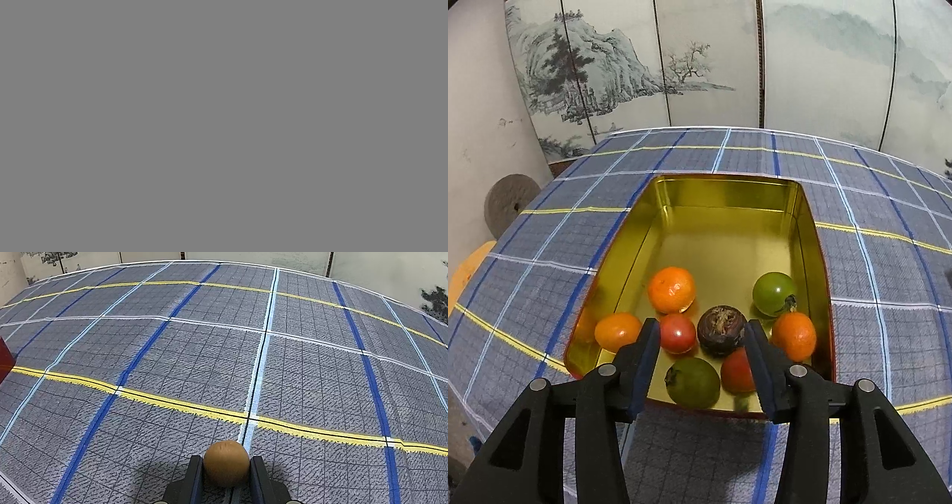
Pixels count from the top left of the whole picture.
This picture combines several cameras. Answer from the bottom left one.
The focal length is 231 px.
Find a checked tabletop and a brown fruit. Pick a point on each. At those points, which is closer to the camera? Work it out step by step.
Checked tabletop: at (302, 374), depth ~ 17.8 cm
Brown fruit: at (225, 464), depth ~ 10.7 cm
Depths: 10.7 < 17.8
Closer to the camera: brown fruit
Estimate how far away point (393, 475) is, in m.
0.118
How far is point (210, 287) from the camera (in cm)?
29.3
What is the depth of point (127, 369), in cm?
18.2
